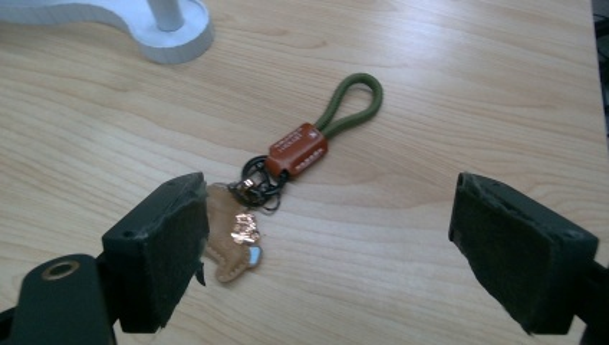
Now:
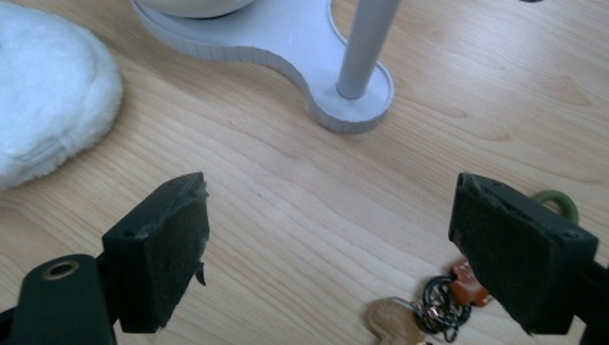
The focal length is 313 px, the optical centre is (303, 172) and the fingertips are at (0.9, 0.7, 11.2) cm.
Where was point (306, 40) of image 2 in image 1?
out of view
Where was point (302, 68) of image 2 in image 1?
[123, 13]
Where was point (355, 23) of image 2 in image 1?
out of view
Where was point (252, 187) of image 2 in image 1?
[81, 120]
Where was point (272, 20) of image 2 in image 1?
out of view
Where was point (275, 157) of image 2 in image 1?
[104, 92]
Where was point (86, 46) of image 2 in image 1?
out of view
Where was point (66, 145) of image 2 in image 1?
out of view
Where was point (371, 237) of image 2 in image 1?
[197, 141]
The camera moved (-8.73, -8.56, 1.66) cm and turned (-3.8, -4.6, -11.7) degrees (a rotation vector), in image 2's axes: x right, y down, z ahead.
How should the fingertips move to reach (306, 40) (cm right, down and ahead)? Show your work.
Same point in image 1: out of view, so can't triangulate
Depth by eye ≈ 22.6 cm
Right of the camera = (x − centre x) × depth ÷ focal length = (306 − 303) × 22.6 ÷ 313 = 0.2 cm
Down from the camera = (y − centre y) × depth ÷ focal length = (40 − 172) × 22.6 ÷ 313 = -9.5 cm
From the fingertips = (right, down, depth) − fingertips = (0.2, -9.5, 22.6) − (0.9, 0.7, 11.2) = (-0.7, -10.2, 11.4) cm
Would closing now pinch that exact spot? no
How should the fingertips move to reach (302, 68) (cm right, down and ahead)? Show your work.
Same point in image 1: (123, 13)
Lens distortion: small
Without the rotation = (123, 13) rotated by (3.8, 4.6, 11.7) degrees = (186, -39)
Parallax in x = 186 − 302 = -116 px
Pixels from centre = 186 − 303 = -117 px
Depth = (focal length × move right − pixels from centre × move ahead) ÷ parallax = (313 × (-8.73) − (-117) × 1.66) ÷ (-116) = (-2732.49 − (-194.22)) ÷ (-116) = -2538.27 ÷ (-116) = 21.9 cm
Right of the camera = (x − centre x) × depth ÷ focal length = (302 − 303) × 21.9 ÷ 313 = -0.1 cm
Down from the camera = (y − centre y) × depth ÷ focal length = (68 − 172) × 21.9 ÷ 313 = -7.3 cm
From the fingertips = (right, down, depth) − fingertips = (-0.1, -7.3, 21.9) − (0.9, 0.7, 11.2) = (-1.0, -8.0, 10.7) cm
Would closing now pinch that exact spot? no
